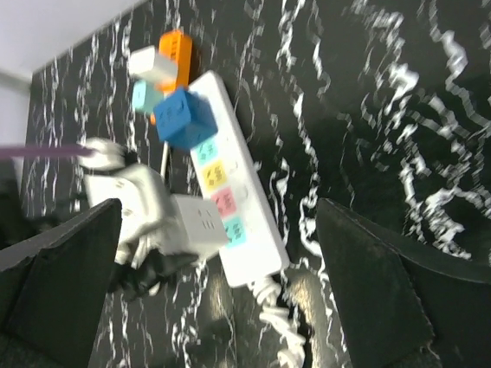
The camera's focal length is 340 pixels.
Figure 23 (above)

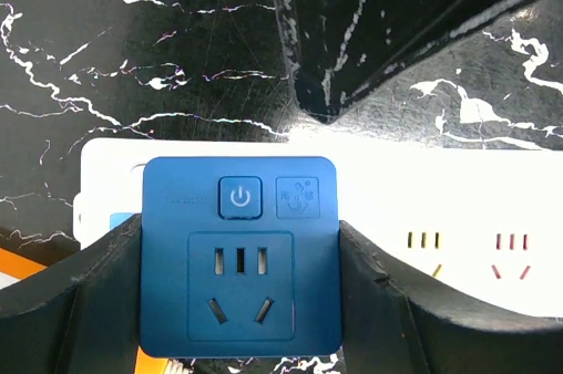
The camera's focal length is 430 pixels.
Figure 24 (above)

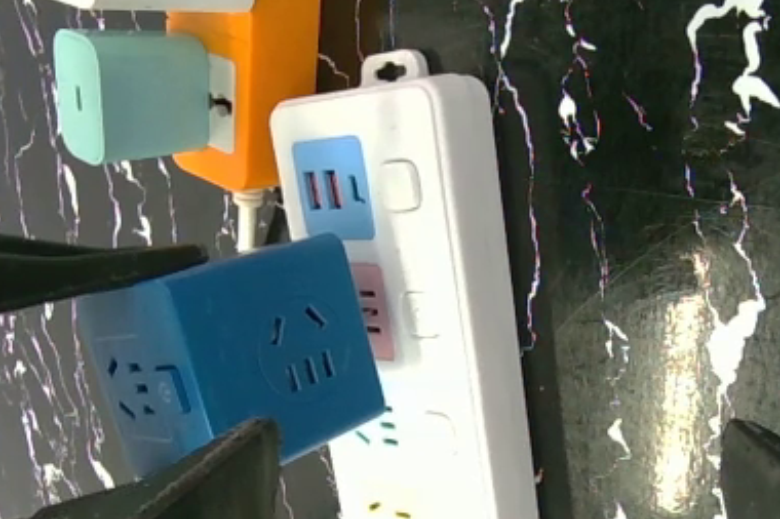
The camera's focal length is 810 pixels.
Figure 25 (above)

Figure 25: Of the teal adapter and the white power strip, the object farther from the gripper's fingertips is the teal adapter.
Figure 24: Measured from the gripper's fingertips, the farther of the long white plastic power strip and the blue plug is the long white plastic power strip.
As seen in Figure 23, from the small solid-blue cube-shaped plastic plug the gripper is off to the right.
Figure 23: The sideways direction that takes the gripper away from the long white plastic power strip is left.
